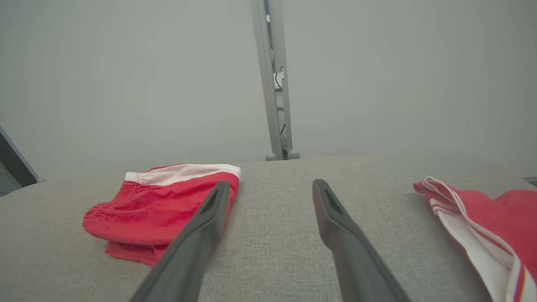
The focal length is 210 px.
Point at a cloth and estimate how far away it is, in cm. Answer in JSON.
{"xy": [140, 220], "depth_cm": 23.3}
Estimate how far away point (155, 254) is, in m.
0.202
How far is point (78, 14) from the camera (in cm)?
51.9
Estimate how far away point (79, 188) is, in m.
0.399
